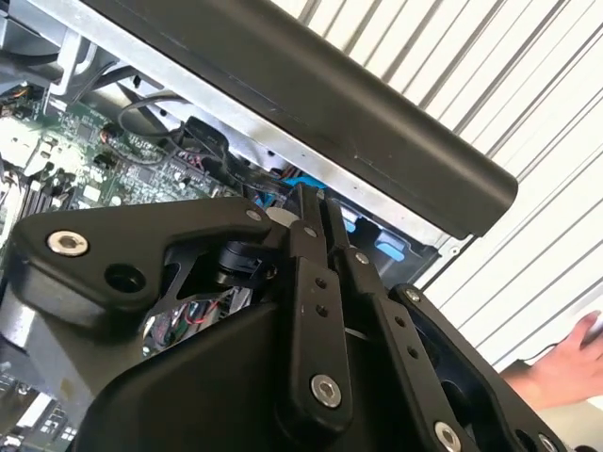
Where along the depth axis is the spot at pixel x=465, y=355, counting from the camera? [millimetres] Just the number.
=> 99
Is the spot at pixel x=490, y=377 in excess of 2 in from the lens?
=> Yep.
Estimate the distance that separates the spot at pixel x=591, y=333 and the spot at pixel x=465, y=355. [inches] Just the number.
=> 23.6
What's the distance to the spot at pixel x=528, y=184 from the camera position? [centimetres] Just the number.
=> 33.5
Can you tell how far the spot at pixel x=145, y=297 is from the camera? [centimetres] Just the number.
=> 6.8
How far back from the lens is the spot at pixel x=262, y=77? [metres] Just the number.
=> 0.151
